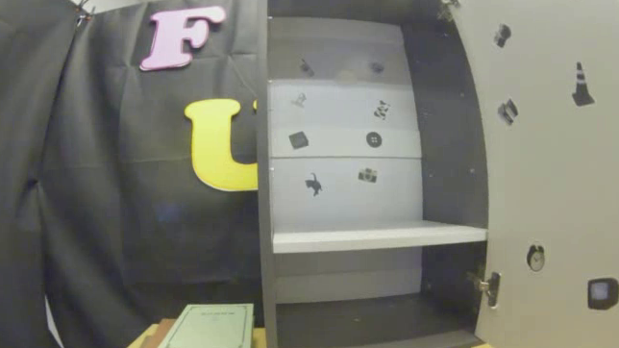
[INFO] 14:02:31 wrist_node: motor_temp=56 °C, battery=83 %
Prompt: Camera distance of the spot at (232, 346), in mm?
Response: 468 mm

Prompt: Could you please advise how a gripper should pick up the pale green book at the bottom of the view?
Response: Grip it firmly by its closed edges and keep it level so the cover doesn't swing open.

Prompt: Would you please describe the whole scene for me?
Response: An open, dark-framed cabinet with a pale back panel and a white shelf stands in the middle, with small dark picture stickers on its back panel and on the open door to the right. To the left, a black cloth hangs behind a pink letter F and a yellow letter U. A pale green book lies near the bottom edge.

Prompt: Compare the depth of the grey two-shelf cabinet at pixel (362, 159) and the spot at (197, 80). Which is farther?
Response: the spot at (197, 80)

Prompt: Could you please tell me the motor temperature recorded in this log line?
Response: It's 56 °C.

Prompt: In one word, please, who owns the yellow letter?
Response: Unknown.

